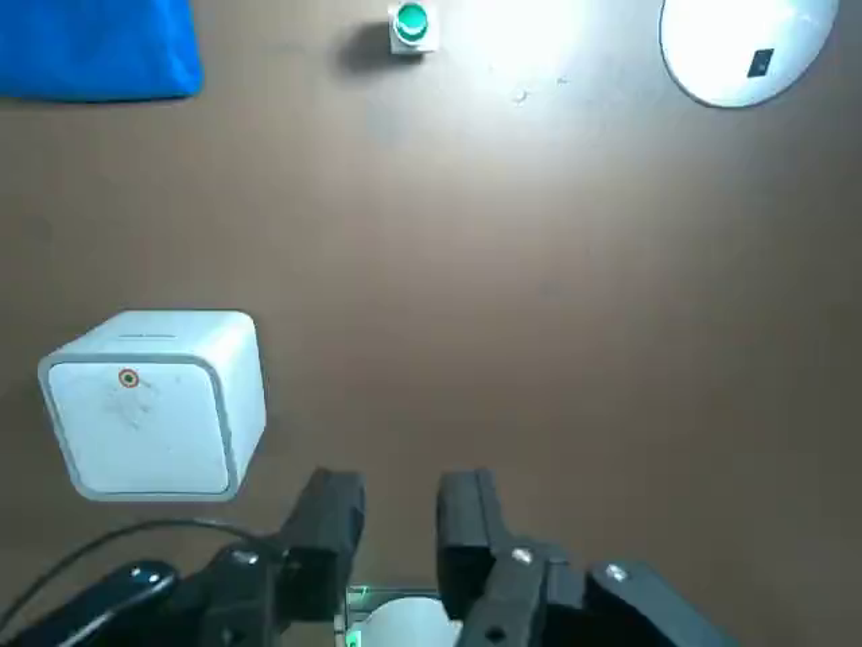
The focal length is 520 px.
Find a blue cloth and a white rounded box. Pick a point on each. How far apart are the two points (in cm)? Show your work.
Blue cloth: at (68, 50), depth: about 40.7 cm
White rounded box: at (154, 396), depth: about 43.2 cm
Difference in the image plane: about 28.2 cm
Depth difference = 43.2 - 40.7 = 2.5 cm
Distance = sqrt(difference in the image plane^2 + depth difference^2) = sqrt(28.2^2 + 2.5^2) = 28.3 cm
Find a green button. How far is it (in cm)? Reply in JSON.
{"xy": [411, 20], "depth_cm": 36.7}
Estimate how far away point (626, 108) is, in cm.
46.0
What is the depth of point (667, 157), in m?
0.477
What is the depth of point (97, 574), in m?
0.669
